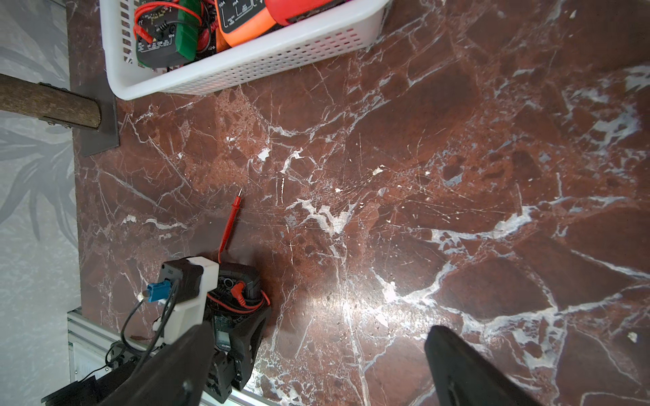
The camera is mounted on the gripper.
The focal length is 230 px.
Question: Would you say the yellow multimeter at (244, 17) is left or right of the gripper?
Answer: left

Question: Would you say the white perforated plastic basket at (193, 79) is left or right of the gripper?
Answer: left

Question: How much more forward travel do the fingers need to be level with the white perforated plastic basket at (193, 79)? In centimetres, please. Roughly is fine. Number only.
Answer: 19

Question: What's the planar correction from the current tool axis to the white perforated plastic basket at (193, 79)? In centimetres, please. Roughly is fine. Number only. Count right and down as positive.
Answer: (-13, -9)

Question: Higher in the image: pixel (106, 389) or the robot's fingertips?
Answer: the robot's fingertips

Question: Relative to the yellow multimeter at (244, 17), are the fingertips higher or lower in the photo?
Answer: lower

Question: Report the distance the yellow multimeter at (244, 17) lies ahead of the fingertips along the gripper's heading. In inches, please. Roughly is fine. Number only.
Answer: 8

